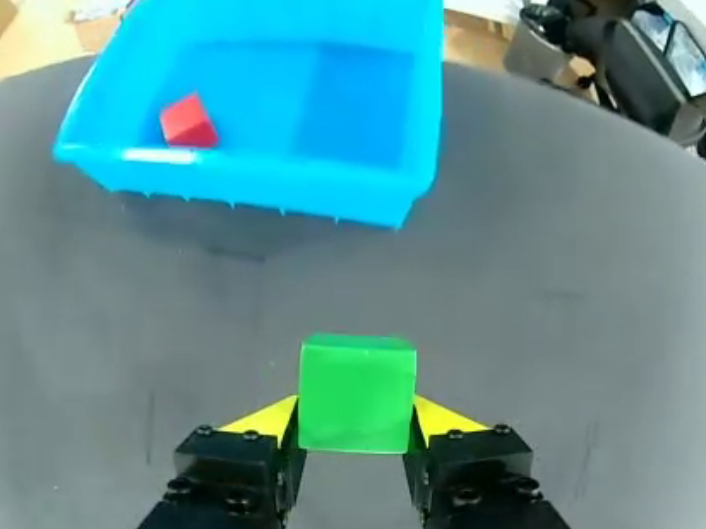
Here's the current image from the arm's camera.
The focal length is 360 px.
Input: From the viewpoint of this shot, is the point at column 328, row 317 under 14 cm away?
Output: No
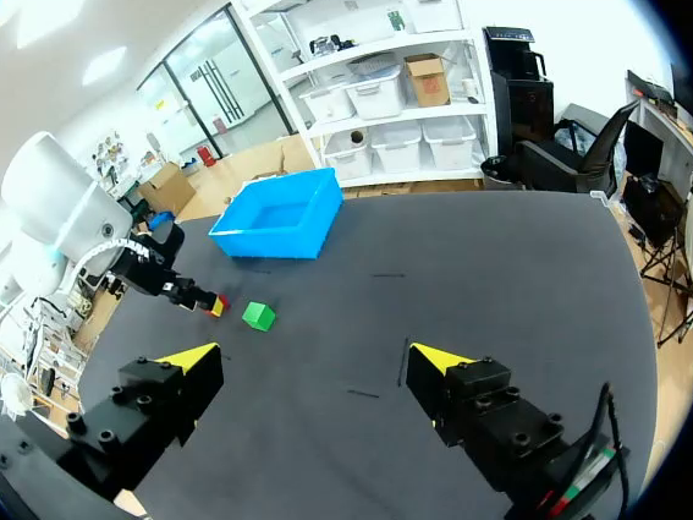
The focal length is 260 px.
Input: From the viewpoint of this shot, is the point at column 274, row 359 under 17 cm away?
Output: No
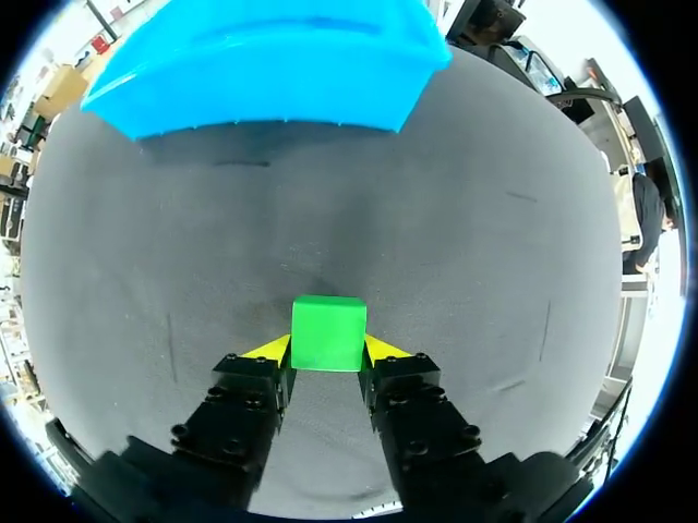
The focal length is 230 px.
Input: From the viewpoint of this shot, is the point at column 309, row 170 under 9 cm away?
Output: No
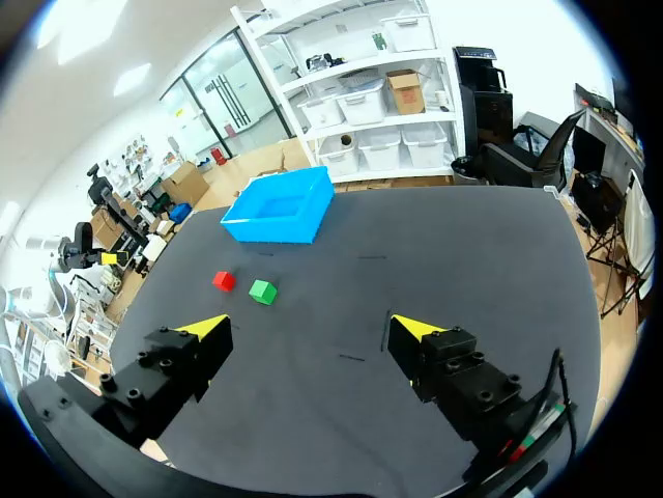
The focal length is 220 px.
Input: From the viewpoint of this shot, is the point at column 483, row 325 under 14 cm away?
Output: No
